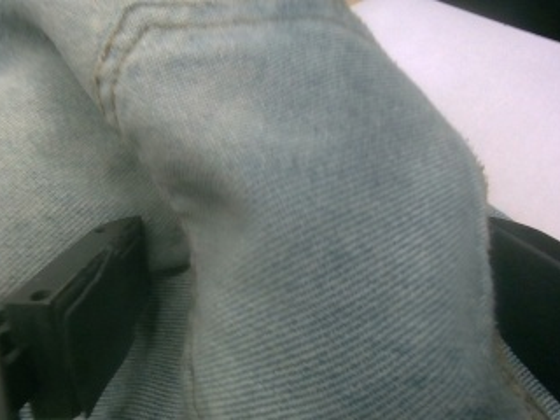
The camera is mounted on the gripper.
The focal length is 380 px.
| the denim located at x=315, y=217 to the spot at x=336, y=70 dist | 0.029 m |
| the spot at x=546, y=154 to the spot at x=60, y=223 dist | 0.277 m |
| the spot at x=216, y=298 to the spot at x=125, y=230 dist | 0.027 m |
| the spot at x=518, y=242 to the spot at x=443, y=284 dist | 0.028 m |
| closer one (the denim located at x=315, y=217, the spot at x=546, y=154) | the denim located at x=315, y=217 |
| lens-to-spot at x=60, y=223 distance | 0.077 m |
| sensor-to-spot at x=216, y=298 distance | 0.063 m |
| the spot at x=443, y=284 camera distance | 0.061 m |
